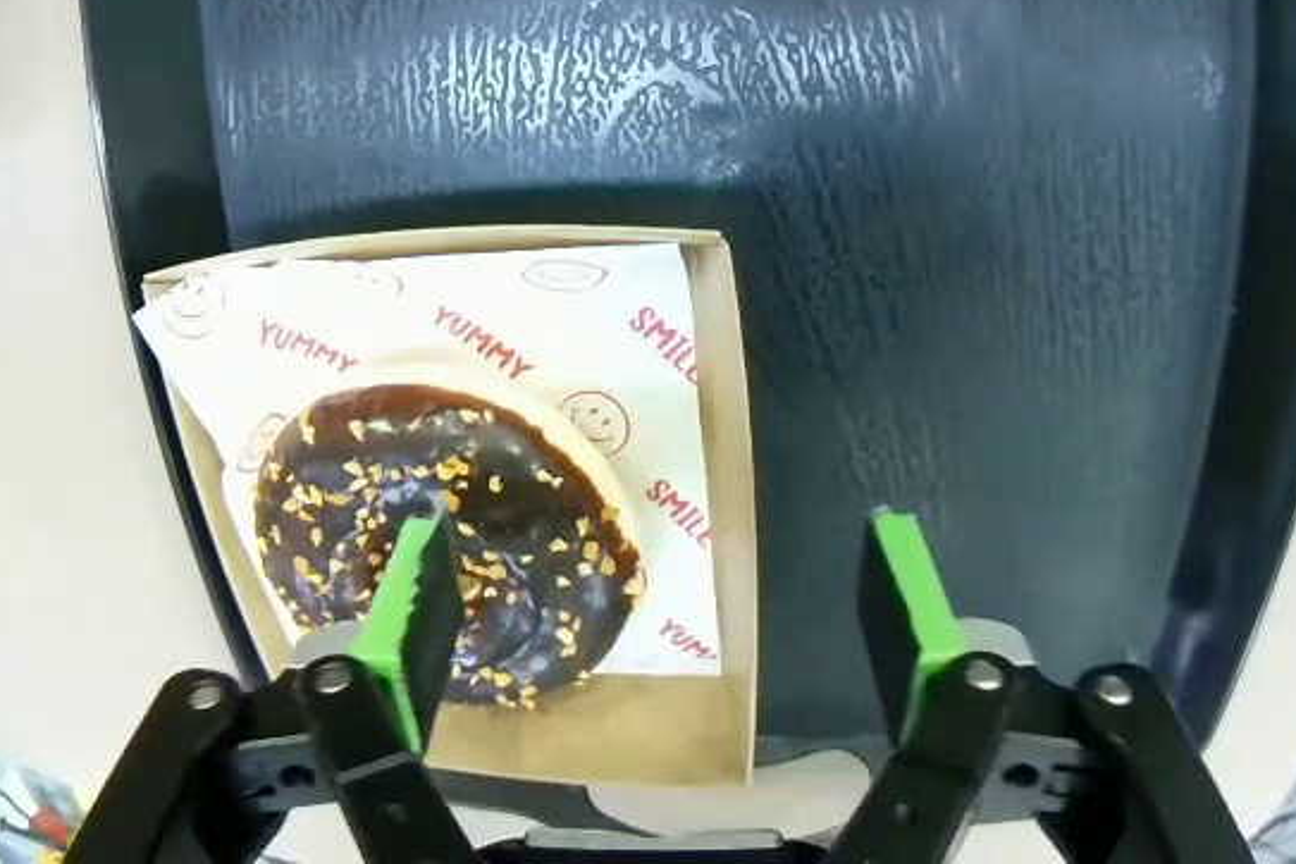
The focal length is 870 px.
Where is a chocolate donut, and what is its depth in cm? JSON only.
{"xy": [378, 457], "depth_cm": 18.0}
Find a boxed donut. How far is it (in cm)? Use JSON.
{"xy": [531, 385], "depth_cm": 17.6}
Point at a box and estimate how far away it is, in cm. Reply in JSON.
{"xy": [674, 731], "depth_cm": 20.6}
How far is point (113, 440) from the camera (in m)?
0.239
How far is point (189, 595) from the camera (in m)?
0.257
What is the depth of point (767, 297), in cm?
19.1
